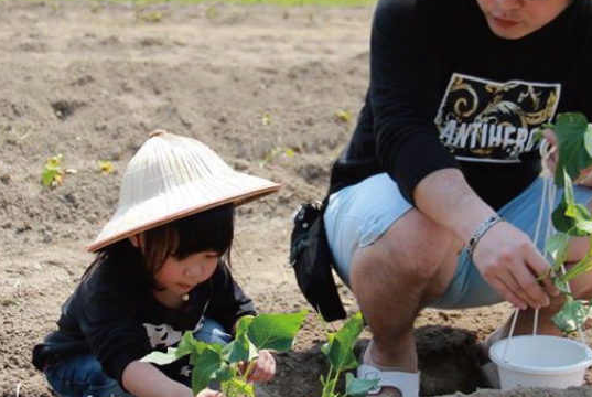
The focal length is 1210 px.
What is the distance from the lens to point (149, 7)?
9075 mm

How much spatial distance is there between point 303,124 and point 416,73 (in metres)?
2.99

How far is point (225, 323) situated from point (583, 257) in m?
0.94

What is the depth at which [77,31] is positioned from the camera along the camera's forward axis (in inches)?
301

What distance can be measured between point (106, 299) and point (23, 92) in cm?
326

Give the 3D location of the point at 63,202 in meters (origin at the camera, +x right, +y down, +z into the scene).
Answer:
(-0.95, 0.02, 4.95)

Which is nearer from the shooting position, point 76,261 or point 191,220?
point 191,220

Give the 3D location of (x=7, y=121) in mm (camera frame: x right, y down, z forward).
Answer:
(-1326, -352, 5586)

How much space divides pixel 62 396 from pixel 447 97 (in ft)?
4.17

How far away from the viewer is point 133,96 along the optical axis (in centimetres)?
608

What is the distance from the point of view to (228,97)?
6.26 meters

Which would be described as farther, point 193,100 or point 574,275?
point 193,100

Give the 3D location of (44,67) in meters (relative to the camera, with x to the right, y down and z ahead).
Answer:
(-1.30, -0.68, 6.30)

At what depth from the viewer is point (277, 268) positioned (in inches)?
179

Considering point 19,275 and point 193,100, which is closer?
point 19,275

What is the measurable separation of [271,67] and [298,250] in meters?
3.40

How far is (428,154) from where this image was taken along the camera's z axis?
2941 mm

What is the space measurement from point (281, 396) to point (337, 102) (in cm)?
318

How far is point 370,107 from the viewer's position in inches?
128

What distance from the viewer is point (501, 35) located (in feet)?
10.3

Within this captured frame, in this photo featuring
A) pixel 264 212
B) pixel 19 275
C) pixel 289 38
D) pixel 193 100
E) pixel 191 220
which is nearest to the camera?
pixel 191 220

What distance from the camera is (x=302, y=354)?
3.63 meters

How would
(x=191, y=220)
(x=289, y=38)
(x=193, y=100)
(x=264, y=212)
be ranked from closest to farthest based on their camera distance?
(x=191, y=220) < (x=264, y=212) < (x=193, y=100) < (x=289, y=38)
